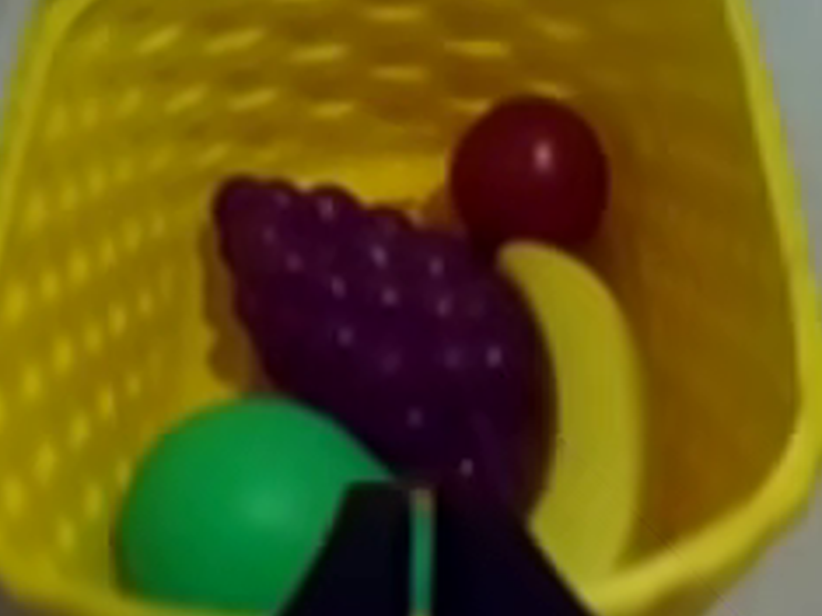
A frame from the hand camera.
How wide must the gripper open to fit around the small red fruit in mm? Just the number.
=> 45
Which would the camera see as farther away: the yellow basket or the banana?
=> yellow basket
What distance separates the small red fruit from the camera in mm? Just the number.
=> 392
